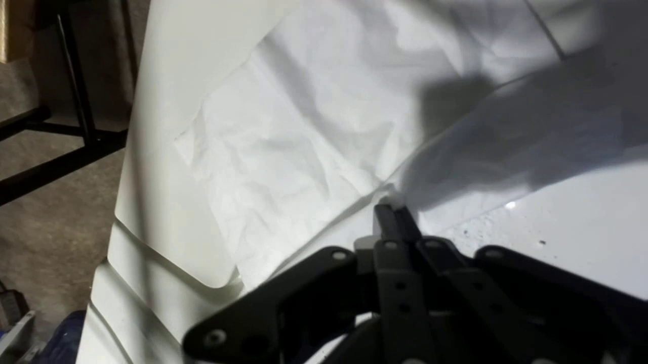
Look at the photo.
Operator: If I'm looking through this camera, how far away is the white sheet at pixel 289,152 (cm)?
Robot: 20.6 centimeters or so.
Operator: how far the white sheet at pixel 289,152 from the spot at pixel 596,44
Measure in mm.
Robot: I get 148 millimeters.
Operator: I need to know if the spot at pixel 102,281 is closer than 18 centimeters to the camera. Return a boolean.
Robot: false
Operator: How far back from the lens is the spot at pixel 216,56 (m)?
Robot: Maybe 0.208 meters.
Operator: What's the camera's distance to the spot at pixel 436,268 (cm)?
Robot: The spot at pixel 436,268 sits about 11.4 centimeters away.
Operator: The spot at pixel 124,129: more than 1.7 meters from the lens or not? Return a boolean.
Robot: false
